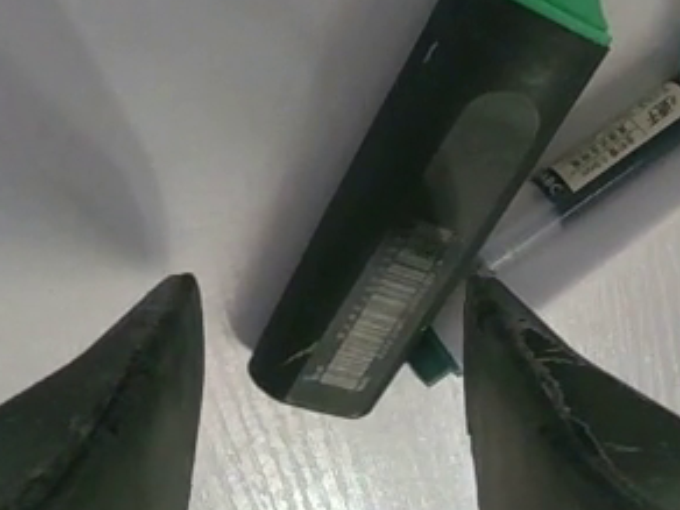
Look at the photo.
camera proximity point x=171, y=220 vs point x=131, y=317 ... Point x=131, y=317.
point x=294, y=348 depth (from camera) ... 15.8 cm.
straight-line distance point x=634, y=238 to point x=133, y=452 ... 10.5 cm.
